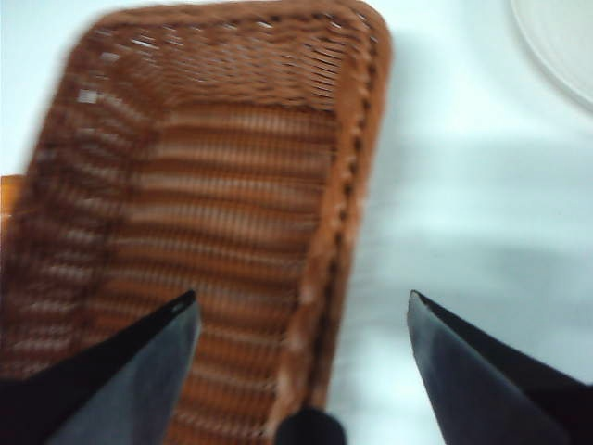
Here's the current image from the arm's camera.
(1) Need the left-right offset of the basket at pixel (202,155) wrt the fingertips.
[A] right: 6.8 centimetres [B] left: 6.8 centimetres
Solution: B
(2) would 40 centimetres of forward travel leave the gripper short of the basket
[A] No [B] Yes
Solution: A
